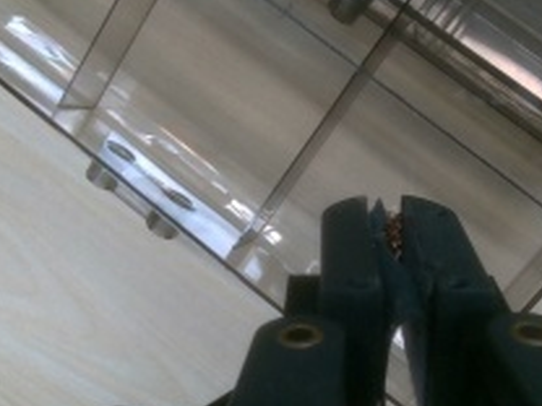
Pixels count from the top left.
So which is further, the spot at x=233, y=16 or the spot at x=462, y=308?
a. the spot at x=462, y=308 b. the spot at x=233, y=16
b
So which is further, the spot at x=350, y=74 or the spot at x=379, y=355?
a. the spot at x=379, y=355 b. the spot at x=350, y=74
b
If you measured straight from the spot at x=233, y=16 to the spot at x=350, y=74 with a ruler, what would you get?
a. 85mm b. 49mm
b
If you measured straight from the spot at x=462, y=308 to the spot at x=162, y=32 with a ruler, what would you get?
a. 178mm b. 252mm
a
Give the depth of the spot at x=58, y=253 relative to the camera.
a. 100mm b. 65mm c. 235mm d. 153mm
c
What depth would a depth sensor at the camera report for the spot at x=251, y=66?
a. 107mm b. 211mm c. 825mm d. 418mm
b
